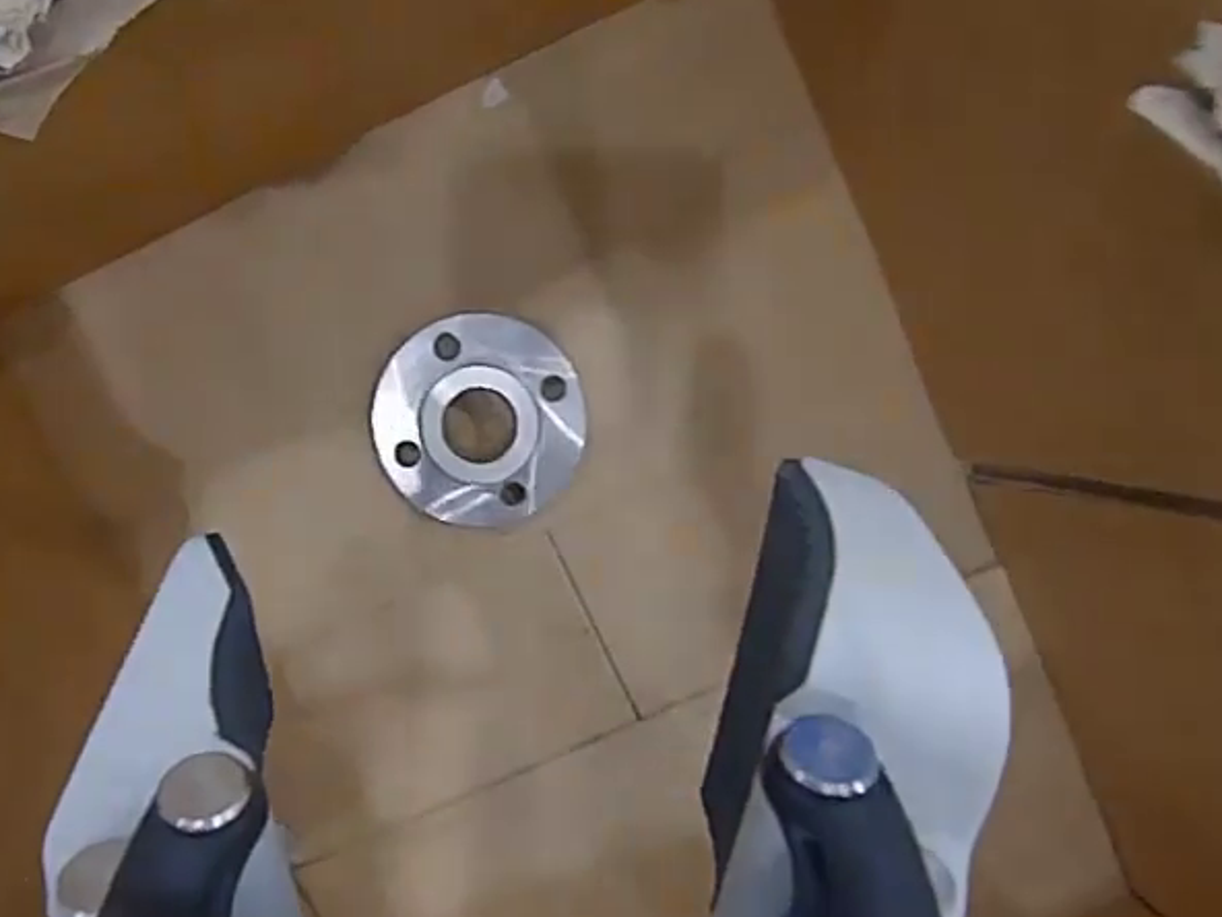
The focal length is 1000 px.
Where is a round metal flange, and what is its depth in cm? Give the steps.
Position in the image: (481, 409)
Edges: (372, 419), (585, 419)
Size in pixels = 585 - 372 = 213 px
Real size: about 5.7 cm
Distance = focal length * real size / size in pixels = 1000 * 5.7 / 213 = 26.8 cm
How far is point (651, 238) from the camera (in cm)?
26.7
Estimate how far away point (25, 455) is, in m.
0.26
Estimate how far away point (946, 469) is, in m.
0.28
